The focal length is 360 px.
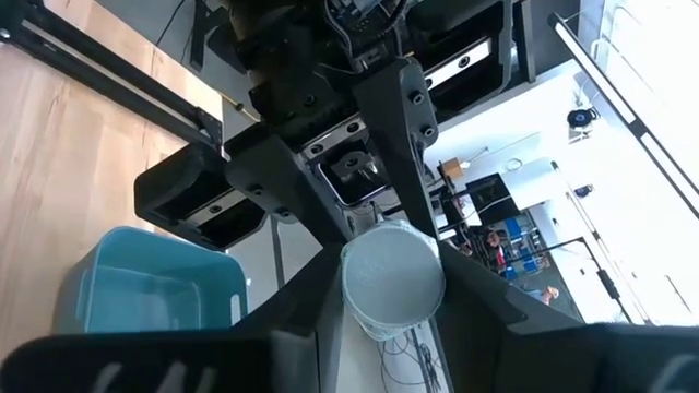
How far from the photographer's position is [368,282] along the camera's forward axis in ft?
0.292

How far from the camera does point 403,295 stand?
0.289ft

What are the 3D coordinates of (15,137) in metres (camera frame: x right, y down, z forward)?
(-0.378, -0.066, 0.388)

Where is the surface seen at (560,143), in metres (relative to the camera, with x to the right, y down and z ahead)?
(2.623, -0.681, 4.513)

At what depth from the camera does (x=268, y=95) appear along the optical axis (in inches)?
6.47

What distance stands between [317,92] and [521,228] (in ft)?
14.381

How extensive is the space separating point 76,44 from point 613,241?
509.2cm

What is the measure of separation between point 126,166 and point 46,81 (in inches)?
5.29

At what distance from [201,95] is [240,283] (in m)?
0.417

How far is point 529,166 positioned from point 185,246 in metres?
4.875

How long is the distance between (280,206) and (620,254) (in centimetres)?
510.9

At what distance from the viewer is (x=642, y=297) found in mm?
3902

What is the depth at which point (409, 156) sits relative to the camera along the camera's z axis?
0.496 feet

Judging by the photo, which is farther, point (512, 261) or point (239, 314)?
point (512, 261)

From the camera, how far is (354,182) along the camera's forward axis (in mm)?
197

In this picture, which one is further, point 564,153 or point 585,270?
point 564,153

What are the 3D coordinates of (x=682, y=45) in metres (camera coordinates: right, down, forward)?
(2.992, -1.391, 3.228)

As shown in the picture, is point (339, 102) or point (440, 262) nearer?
point (440, 262)

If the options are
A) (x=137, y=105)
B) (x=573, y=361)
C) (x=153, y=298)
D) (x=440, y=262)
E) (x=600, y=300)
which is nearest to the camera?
(x=573, y=361)

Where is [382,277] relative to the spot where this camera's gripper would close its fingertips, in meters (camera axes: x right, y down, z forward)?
(-0.004, 0.002, -0.020)

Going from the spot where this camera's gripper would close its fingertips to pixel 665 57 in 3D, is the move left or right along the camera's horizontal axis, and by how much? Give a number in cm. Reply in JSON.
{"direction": "right", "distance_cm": 301.2}

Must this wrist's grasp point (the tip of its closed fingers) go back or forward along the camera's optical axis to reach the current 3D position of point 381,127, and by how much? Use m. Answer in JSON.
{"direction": "forward", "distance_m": 0.041}

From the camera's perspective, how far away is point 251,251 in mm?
2032

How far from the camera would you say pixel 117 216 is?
0.457m

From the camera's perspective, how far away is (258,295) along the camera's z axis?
192.6cm

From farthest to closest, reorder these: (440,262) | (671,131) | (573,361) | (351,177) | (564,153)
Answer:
(564,153) > (671,131) > (351,177) > (440,262) > (573,361)

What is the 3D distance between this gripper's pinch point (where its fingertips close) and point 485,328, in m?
0.047
